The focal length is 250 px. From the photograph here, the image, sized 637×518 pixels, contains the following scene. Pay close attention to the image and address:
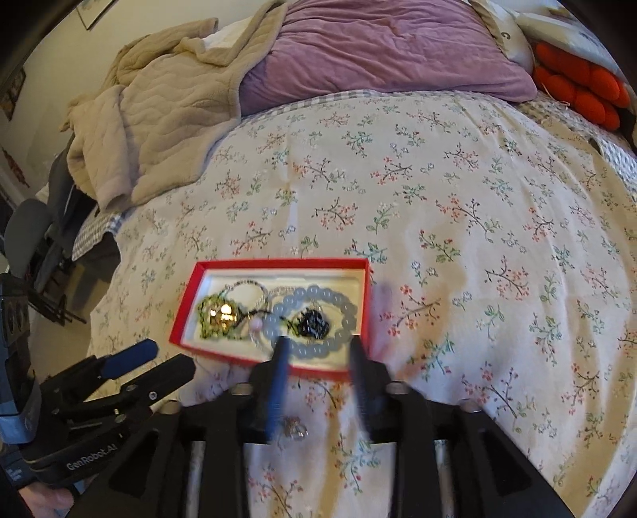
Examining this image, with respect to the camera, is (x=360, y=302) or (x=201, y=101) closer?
(x=360, y=302)

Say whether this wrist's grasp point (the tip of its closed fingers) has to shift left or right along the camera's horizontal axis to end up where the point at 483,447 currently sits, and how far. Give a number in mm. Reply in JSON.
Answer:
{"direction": "right", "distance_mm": 44}

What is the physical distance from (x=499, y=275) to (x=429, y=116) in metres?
0.288

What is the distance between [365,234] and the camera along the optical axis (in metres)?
0.273

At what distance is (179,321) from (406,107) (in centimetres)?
46.5

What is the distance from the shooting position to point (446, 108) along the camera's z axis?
0.314 meters

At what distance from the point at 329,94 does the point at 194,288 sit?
483mm

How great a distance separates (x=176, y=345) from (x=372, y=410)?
197 mm

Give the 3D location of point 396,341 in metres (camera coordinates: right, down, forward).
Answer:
(0.069, 0.055, 0.207)

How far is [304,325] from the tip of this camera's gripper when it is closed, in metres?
0.069

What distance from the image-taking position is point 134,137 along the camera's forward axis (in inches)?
18.82

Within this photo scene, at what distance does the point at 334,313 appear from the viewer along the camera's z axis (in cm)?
20.1

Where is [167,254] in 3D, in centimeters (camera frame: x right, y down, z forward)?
(-27.3, -4.6, 38.0)

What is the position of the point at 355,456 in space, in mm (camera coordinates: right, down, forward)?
(30, 146, 163)

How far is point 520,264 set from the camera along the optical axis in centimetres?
20.0

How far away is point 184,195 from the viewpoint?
15.94 inches

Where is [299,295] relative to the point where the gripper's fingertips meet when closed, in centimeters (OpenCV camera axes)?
(-1.8, -2.4, 7.7)

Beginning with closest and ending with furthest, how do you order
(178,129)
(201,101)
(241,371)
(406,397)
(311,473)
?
(406,397), (311,473), (241,371), (201,101), (178,129)

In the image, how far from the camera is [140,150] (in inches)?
19.11

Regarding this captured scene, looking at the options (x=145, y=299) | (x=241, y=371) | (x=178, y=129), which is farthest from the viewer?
(x=178, y=129)

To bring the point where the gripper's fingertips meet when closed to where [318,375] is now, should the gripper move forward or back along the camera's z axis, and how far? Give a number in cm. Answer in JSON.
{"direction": "forward", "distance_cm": 5.6}

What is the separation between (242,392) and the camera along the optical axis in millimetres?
79

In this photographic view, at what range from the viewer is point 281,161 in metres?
0.352

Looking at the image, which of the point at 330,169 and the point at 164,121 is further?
the point at 164,121

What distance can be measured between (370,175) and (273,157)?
160 millimetres

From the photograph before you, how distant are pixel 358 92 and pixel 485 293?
46.7 cm

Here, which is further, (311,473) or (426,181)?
(426,181)
